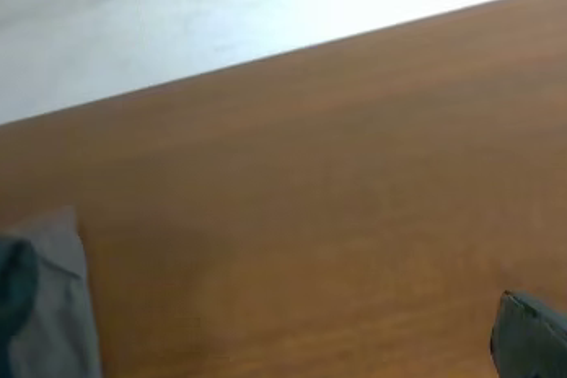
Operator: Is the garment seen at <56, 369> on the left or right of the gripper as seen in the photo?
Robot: Pretty sure it's left.
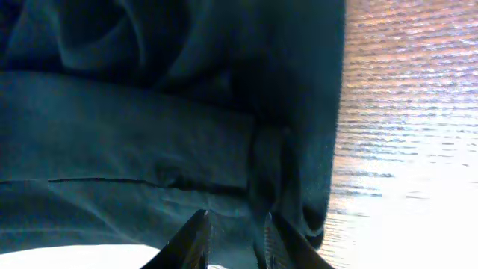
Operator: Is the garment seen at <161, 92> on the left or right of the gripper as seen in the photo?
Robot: Pretty sure it's left.
